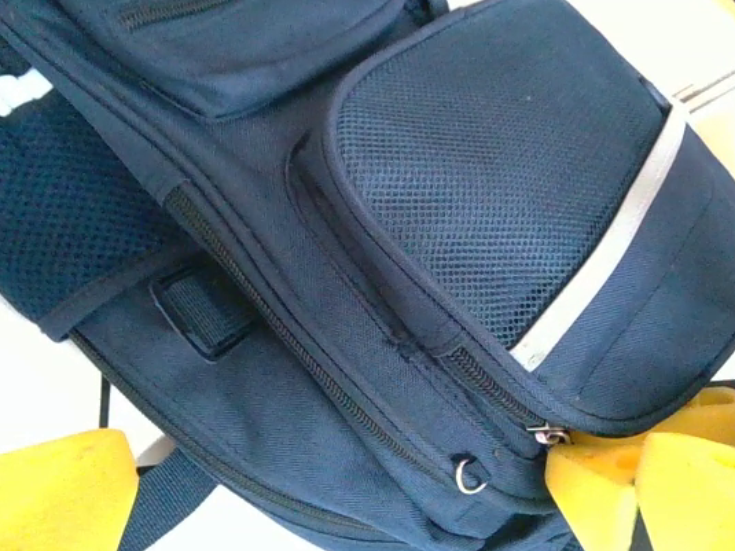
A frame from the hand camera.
> Would the spot at [422, 429] be more than 10 centimeters from the camera in this shot?
(1) No
(2) Yes
2
> Would the spot at [436, 507] be more than 50 centimeters from the camera in this shot?
(1) No
(2) Yes
1
> Would the spot at [726, 180] be more than 50 centimeters from the camera in this shot?
(1) Yes
(2) No
2
> Would the spot at [433, 248] be more than 10 centimeters from the camera in this shot?
(1) Yes
(2) No
1
> Would the spot at [378, 110] be more than 30 centimeters from the camera in this shot?
(1) No
(2) Yes
1
> Would the spot at [701, 30] be more than 100 centimeters from the camera in this shot?
(1) Yes
(2) No
2
> the depth at the spot at [434, 117]?
(1) 38.1 centimeters
(2) 8.5 centimeters
(3) 80.6 centimeters
(4) 18.0 centimeters
4
> The spot at [701, 30] from the spot at [422, 429], distance?
(1) 100.6 centimeters
(2) 69.4 centimeters
2
